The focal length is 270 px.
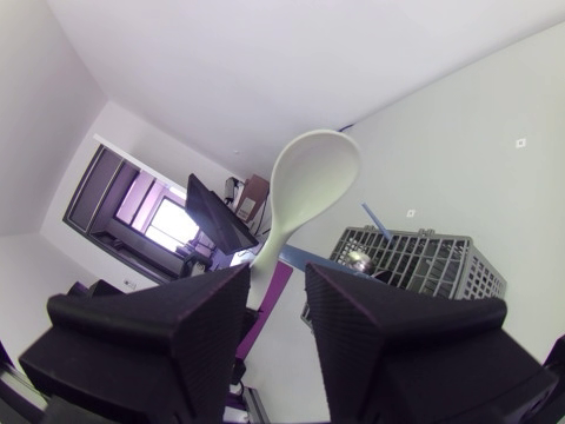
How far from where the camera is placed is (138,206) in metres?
3.235

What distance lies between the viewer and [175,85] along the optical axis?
1.329 meters

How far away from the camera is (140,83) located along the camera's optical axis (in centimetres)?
152.4

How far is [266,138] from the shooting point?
4.881 feet

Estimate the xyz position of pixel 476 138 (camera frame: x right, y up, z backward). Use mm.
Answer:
(327, 119, -352)

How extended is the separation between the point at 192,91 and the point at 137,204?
2.468 metres

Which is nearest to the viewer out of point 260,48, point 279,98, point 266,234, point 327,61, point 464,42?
point 464,42

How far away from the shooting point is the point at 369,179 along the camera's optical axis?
64.1cm

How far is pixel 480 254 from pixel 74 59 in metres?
2.400

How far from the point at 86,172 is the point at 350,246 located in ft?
9.874

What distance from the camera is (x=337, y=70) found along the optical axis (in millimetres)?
712

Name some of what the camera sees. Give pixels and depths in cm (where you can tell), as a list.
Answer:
- spoon (310, 177)
- basket (421, 265): 21.7 cm

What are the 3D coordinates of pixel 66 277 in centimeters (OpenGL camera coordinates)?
(-245.4, -78.6, -225.2)

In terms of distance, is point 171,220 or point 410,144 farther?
point 171,220

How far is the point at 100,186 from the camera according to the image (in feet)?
8.327

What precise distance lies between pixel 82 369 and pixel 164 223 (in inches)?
145.19

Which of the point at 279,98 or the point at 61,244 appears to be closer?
the point at 279,98

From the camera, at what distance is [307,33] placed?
0.617 m
